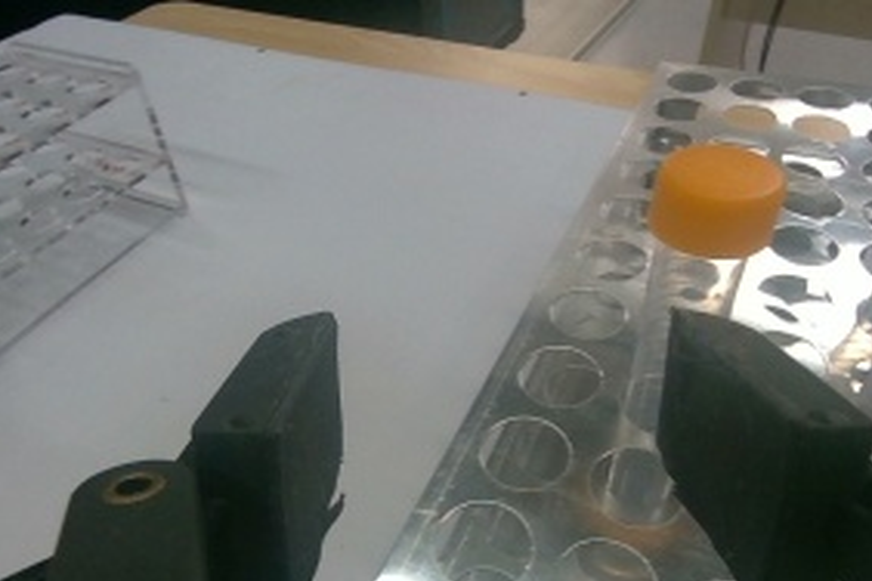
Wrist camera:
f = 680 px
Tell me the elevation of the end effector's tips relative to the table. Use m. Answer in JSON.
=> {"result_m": 0.104}
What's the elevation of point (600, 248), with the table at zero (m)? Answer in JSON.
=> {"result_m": 0.073}
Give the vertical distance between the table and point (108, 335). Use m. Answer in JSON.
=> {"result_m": 0.000}
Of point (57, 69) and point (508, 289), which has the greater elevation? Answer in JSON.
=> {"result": "point (57, 69)"}
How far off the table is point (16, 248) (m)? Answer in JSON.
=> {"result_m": 0.030}
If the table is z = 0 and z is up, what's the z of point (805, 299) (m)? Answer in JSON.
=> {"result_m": 0.075}
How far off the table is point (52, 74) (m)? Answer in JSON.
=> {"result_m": 0.067}
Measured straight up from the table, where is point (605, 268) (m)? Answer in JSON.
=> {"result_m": 0.074}
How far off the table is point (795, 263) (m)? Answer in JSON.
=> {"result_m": 0.075}
